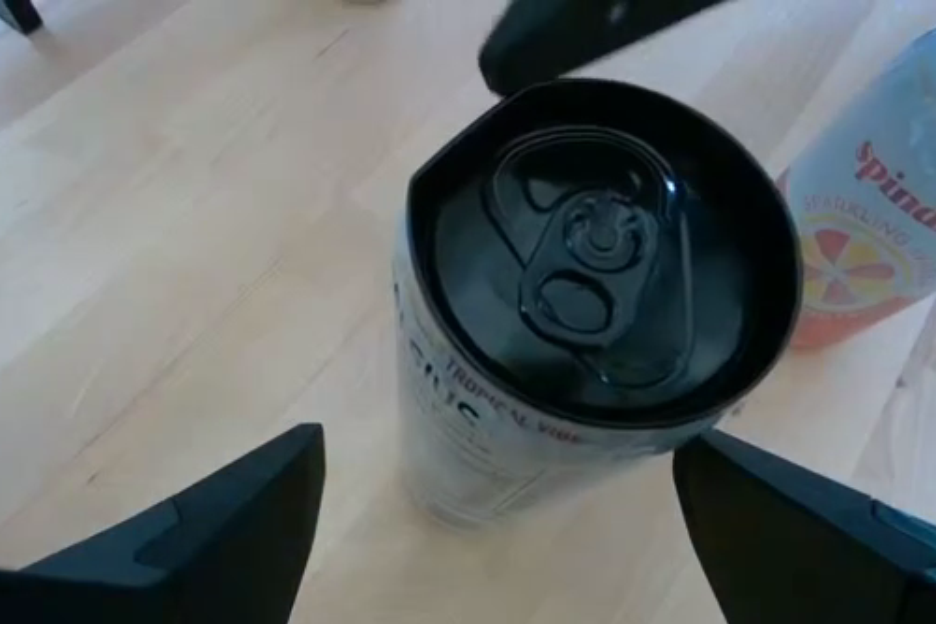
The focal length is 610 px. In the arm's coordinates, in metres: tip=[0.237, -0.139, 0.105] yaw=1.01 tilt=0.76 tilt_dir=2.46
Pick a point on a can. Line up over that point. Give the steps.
Can: at (600, 258)
Spot straight below the gripper: (493, 448)
Gap right in the image ≈ 0.011 m
Gap up in the image ≈ 0.021 m
Image right, in the arm's axes = (cos(yaw), sin(yaw)) = (cos(1.01), sin(1.01)) = (0.532, 0.847)
Image up, in the arm's axes = (-sin(yaw), cos(yaw)) = (-0.847, 0.532)
Move = gap right × image right + gap up × image up = 0.011 × (0.532, 0.847) + 0.021 × (-0.847, 0.532) = (-0.012, 0.020) m
Goal = tip + move = (0.237, -0.139) + (-0.012, 0.020) = (0.225, -0.119) m
Length of the move = √((-0.012)² + 0.020²) = 0.023 m
Already lined up (within 0.02 m)? 0.023 ≥ 0.02, so no
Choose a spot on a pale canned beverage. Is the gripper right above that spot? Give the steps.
Pale canned beverage: at (907, 185)
Spot straight below the gripper: (493, 448)
Gap right in the image ≈ 0.123 m
Gap up in the image ≈ 0.080 m
Image right, in the arm's axes = (cos(yaw), sin(yaw)) = (cos(1.01), sin(1.01)) = (0.532, 0.847)
Image up, in the arm's axes = (-sin(yaw), cos(yaw)) = (-0.847, 0.532)
Move = gap right × image right + gap up × image up = 0.123 × (0.532, 0.847) + 0.080 × (-0.847, 0.532) = (-0.002, 0.147) m
Goal = tip + move = (0.237, -0.139) + (-0.002, 0.147) = (0.235, 0.008) m
Length of the move = √((-0.002)² + 0.147²) = 0.147 m
Lined up (within 0.02 m)? 0.147 ≥ 0.02, so no
